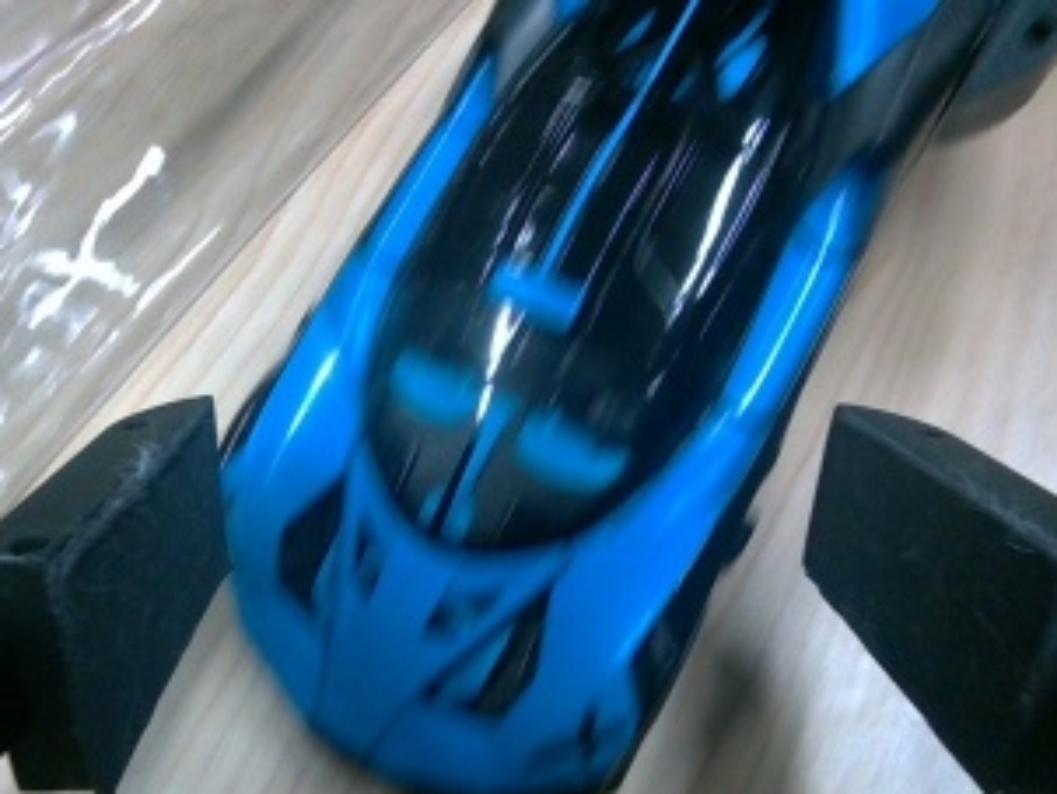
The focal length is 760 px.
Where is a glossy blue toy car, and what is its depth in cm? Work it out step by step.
Pixel: (502, 445)
Edge pixels: (401, 186), (783, 419)
Size in pixels = sqrt((783 - 401)^2 + (419 - 186)^2) = 447 px
Actual size: about 5.2 cm
Distance = focal length * actual size / size in pixels = 760 * 5.2 / 447 = 8.8 cm
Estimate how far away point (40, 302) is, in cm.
16.8
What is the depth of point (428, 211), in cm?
9.1
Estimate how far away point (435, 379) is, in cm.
8.5
